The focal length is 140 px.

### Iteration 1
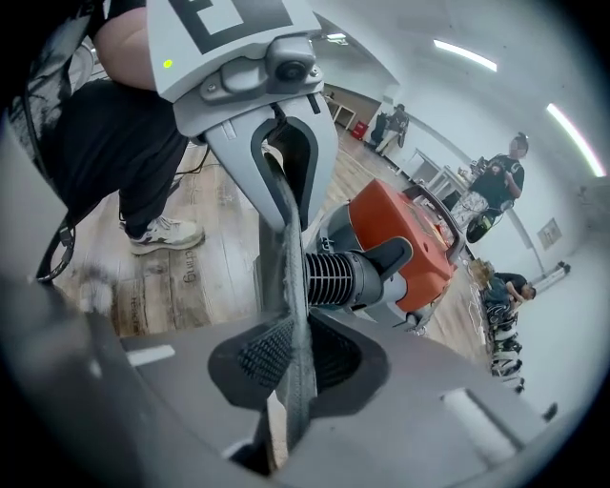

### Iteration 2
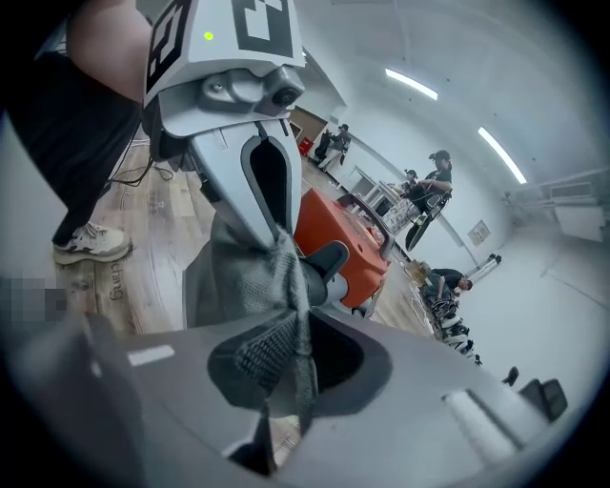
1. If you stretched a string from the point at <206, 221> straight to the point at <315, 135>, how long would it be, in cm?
Approximately 450.3 centimetres.
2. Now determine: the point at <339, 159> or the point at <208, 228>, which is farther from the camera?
It would be the point at <339, 159>.
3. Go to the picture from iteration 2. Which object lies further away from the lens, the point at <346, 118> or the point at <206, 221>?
the point at <346, 118>
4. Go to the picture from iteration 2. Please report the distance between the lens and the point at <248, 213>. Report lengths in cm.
Its depth is about 9.2 centimetres.
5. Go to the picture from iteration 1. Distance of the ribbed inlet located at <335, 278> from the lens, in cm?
Somewhere near 12.1 centimetres.
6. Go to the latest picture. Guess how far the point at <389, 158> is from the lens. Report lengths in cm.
Close to 310.3 centimetres.
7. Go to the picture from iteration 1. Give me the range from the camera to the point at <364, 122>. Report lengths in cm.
The camera is 327.1 centimetres from the point at <364, 122>.
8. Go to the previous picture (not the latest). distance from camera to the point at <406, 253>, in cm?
12.2 centimetres, roughly.
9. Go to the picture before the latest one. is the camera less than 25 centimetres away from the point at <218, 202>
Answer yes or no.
no
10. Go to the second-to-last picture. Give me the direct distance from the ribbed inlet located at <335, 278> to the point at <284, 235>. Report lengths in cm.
My estimate is 5.8 centimetres.
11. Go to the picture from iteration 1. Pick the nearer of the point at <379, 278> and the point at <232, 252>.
That would be the point at <379, 278>.
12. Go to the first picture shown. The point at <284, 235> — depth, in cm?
It's about 12.3 centimetres away.
